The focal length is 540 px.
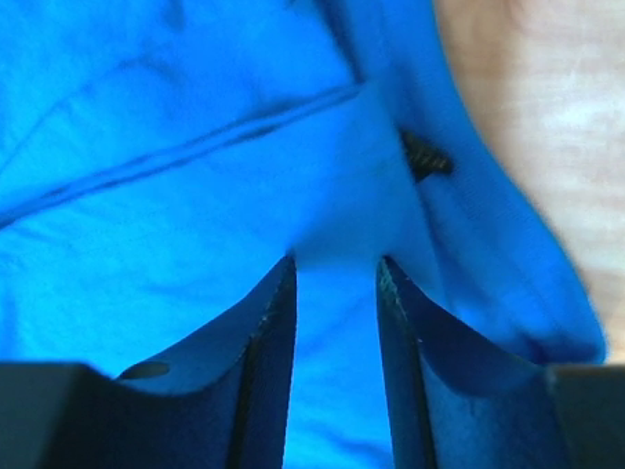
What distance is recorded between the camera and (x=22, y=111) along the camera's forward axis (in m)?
0.152

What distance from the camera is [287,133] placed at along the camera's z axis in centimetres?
13.3

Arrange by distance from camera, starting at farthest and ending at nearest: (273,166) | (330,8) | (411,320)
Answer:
(273,166) > (330,8) > (411,320)

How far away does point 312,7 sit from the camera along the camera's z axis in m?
0.117

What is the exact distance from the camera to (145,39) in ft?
0.432

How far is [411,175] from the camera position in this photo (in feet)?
0.429

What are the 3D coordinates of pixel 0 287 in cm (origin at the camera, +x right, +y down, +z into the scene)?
(-10.8, 1.8, 19.1)

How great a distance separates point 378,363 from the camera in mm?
163

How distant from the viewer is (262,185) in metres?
0.142

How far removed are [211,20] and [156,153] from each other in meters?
0.041

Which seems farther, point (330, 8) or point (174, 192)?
point (174, 192)

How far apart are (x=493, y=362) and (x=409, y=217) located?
0.203ft

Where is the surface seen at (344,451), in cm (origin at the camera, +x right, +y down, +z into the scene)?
(1.1, 7.2, 18.2)

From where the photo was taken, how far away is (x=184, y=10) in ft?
0.412

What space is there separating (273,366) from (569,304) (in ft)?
0.282

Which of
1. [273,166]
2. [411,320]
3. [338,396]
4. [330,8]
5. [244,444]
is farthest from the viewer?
[338,396]

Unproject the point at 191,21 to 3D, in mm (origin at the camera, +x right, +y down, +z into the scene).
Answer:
(-29, -51, 127)

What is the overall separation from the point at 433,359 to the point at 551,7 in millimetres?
78

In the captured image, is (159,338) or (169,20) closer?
(169,20)

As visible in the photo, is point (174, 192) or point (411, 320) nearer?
point (411, 320)

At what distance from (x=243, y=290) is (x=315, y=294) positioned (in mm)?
22

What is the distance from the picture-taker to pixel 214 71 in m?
0.131
